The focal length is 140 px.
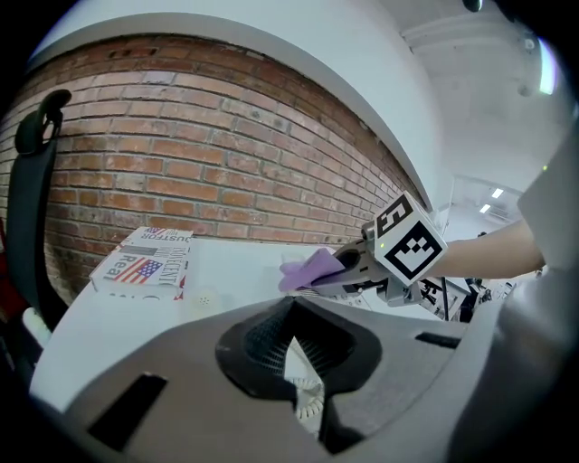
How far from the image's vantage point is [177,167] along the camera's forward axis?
32.0 cm

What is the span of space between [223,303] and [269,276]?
140 mm

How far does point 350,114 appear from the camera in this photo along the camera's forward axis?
52.6 cm

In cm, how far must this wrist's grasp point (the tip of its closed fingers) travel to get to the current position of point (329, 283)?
10.2

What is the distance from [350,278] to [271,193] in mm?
409

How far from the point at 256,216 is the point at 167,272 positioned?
34.3cm

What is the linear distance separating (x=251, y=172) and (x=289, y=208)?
20.3 cm

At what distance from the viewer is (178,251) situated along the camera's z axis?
0.25 metres

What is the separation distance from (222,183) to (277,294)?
0.37m

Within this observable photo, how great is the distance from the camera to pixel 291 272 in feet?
0.77

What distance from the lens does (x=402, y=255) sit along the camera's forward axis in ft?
0.39

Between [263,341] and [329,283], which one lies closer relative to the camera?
[263,341]

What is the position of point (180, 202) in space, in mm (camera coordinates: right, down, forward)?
(-346, -91, 355)

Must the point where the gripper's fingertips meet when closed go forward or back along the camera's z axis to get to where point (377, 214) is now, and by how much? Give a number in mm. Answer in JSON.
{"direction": "forward", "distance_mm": 72}

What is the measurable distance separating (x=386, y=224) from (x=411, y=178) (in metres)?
1.35

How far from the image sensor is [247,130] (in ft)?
1.24

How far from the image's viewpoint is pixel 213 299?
166mm

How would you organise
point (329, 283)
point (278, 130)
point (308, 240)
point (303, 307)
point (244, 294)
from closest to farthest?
1. point (303, 307)
2. point (329, 283)
3. point (244, 294)
4. point (278, 130)
5. point (308, 240)

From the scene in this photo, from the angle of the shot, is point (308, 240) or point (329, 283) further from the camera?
point (308, 240)

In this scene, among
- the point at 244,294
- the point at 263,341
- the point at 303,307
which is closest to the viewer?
the point at 263,341

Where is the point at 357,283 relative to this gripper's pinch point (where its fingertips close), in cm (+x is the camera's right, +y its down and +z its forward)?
(8.7, 2.2, 6.7)

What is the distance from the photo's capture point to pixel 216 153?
0.36 metres

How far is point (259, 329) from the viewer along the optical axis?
64mm

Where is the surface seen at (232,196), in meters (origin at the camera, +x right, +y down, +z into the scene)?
(-0.194, -0.115, 0.431)

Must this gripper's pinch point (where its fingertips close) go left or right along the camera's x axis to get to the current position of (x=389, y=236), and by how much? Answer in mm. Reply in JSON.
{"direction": "right", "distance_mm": 96}

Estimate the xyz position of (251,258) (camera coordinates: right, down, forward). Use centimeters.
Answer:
(-11.7, 8.2, 39.7)

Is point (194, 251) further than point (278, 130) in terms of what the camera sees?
No
